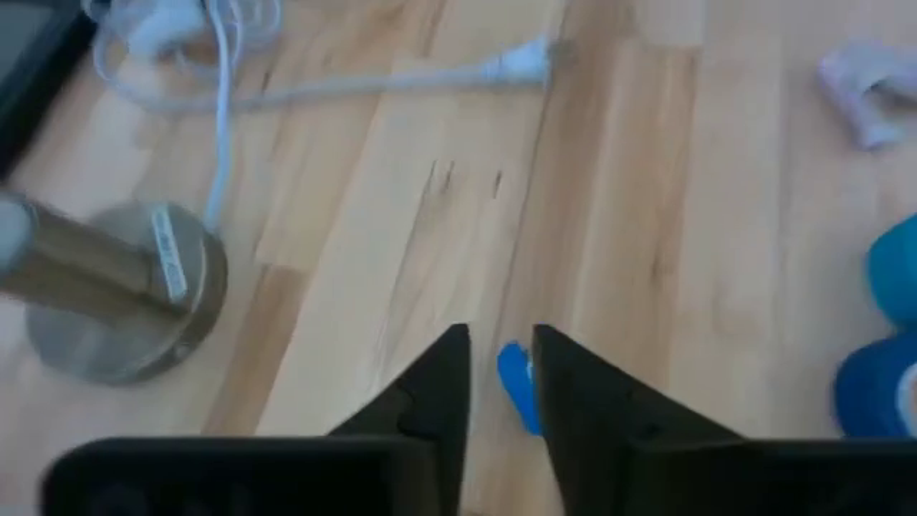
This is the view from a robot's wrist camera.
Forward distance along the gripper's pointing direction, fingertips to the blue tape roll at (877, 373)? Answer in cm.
5.0 cm
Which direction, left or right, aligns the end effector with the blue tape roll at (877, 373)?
right
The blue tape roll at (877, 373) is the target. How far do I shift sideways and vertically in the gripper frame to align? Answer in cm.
right 14.4 cm; down 4.1 cm
